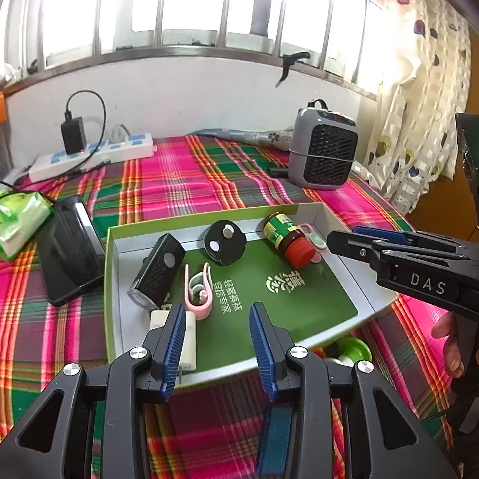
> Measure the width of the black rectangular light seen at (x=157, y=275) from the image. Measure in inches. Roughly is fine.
about 1 inch
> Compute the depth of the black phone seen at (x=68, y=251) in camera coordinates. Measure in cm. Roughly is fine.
about 20 centimetres
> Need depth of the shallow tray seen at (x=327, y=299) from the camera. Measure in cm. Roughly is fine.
about 19 centimetres
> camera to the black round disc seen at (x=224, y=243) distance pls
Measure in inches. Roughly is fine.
about 8 inches
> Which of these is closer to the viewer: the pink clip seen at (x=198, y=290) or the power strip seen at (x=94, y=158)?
the pink clip
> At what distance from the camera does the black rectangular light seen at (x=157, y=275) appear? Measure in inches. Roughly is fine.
about 7 inches
